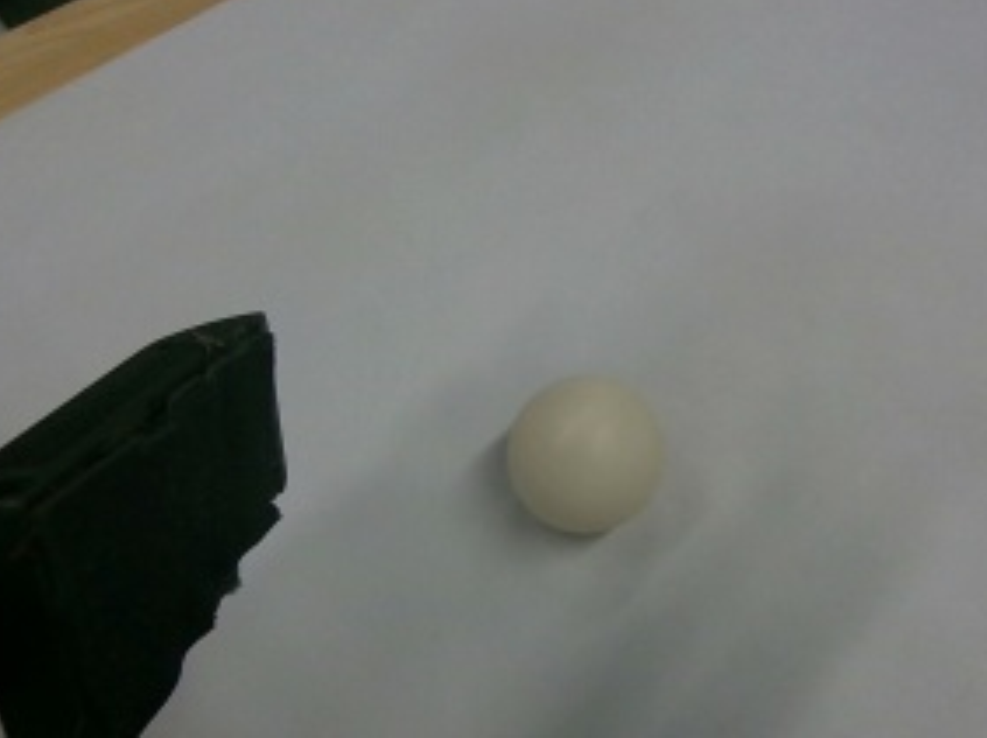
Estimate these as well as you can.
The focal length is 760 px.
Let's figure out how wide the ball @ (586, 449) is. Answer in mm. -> 39 mm
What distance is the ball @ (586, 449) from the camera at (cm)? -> 18.4 cm
